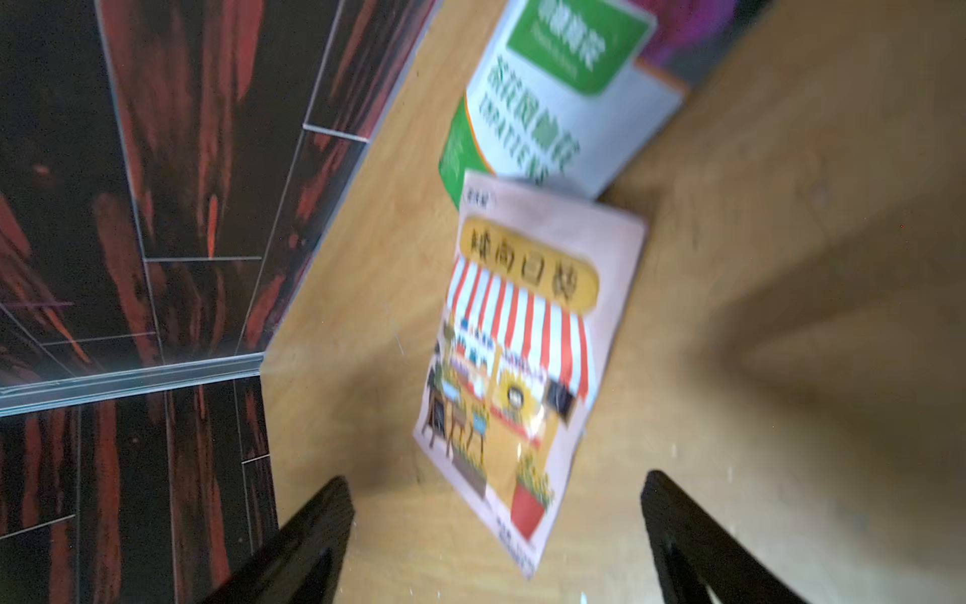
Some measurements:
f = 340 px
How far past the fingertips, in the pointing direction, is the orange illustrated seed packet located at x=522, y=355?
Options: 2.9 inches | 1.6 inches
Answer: 2.9 inches
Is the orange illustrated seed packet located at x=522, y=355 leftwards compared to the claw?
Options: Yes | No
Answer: No
